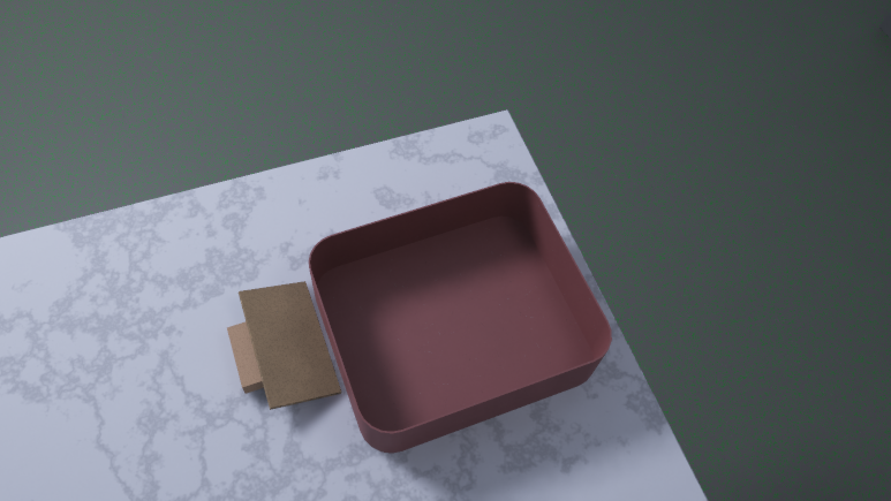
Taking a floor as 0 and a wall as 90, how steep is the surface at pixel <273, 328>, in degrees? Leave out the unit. 18
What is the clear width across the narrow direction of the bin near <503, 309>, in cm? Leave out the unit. 25
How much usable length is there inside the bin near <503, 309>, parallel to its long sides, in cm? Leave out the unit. 29
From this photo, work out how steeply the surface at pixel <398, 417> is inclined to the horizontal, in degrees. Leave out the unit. 0
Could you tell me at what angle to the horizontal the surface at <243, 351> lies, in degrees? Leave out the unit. 0
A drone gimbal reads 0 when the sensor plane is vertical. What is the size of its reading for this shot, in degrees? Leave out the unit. 61
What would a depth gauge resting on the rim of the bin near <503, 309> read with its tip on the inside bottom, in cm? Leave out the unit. 8
